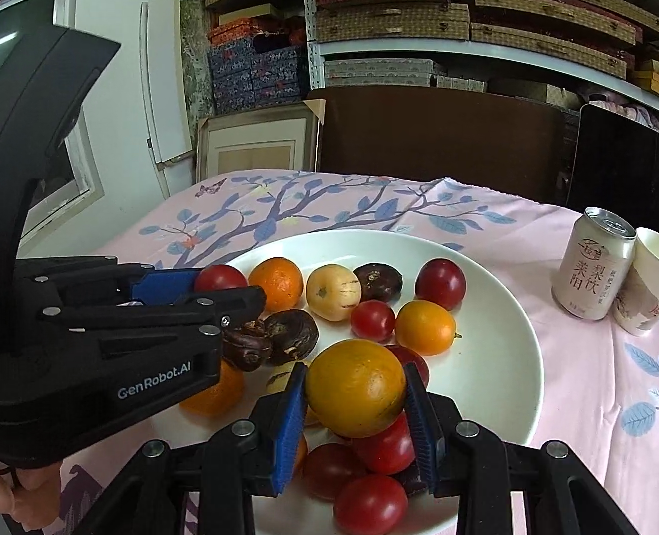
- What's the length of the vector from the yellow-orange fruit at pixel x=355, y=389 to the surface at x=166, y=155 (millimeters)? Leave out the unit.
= 1478
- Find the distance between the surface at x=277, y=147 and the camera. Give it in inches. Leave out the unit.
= 43.7
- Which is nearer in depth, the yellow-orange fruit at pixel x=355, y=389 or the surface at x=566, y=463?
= surface at x=566, y=463
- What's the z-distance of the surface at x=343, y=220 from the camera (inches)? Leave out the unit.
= 14.9
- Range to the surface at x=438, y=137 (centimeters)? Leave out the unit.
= 88.8
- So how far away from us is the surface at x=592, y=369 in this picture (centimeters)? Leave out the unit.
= 15.9
